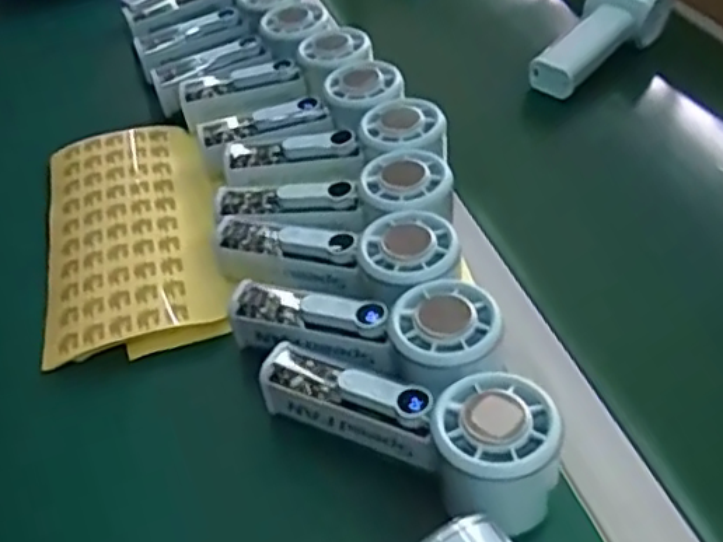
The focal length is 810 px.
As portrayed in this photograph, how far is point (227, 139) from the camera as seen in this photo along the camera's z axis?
57.9 centimetres

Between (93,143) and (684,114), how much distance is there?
541 millimetres

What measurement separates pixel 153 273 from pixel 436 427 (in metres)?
0.222

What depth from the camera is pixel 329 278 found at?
1.593ft

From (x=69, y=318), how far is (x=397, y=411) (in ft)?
0.731

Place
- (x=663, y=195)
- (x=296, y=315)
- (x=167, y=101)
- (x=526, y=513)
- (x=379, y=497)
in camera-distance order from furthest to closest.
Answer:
(x=663, y=195)
(x=167, y=101)
(x=379, y=497)
(x=296, y=315)
(x=526, y=513)

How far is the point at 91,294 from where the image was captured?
0.505 meters

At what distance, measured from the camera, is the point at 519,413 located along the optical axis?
0.372 metres

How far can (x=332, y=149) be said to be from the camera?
55.2cm

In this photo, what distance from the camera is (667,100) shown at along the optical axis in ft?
2.531

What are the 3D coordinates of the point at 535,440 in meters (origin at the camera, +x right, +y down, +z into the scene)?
(0.077, 0.075, 0.365)

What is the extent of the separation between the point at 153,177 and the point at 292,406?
0.236m

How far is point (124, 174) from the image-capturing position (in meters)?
0.583

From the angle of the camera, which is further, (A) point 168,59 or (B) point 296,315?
(A) point 168,59

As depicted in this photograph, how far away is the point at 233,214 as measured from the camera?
523 millimetres

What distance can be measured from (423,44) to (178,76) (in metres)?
0.429

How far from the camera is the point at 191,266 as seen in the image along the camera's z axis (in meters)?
0.520

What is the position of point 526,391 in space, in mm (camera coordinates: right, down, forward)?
(77, 56, 386)

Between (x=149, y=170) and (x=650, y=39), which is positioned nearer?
(x=149, y=170)

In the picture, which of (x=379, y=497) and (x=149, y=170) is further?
(x=149, y=170)

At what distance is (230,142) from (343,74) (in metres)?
0.098

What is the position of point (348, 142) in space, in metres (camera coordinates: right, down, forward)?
(-0.009, -0.088, 0.549)

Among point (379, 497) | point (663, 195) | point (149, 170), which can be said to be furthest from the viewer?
point (663, 195)
